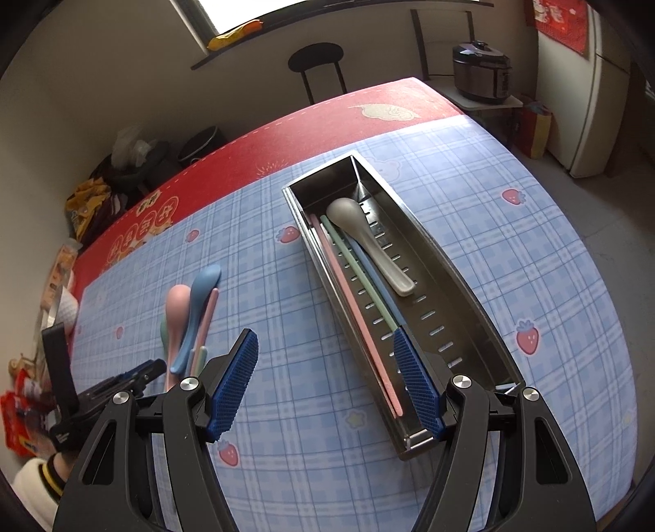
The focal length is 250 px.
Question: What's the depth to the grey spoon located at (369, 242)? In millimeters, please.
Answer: 238

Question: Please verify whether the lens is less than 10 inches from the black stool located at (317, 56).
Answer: no

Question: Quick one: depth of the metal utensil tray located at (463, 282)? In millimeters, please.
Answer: 161

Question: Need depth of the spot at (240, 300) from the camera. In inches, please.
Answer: 10.5

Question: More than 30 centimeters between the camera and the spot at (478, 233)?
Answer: no

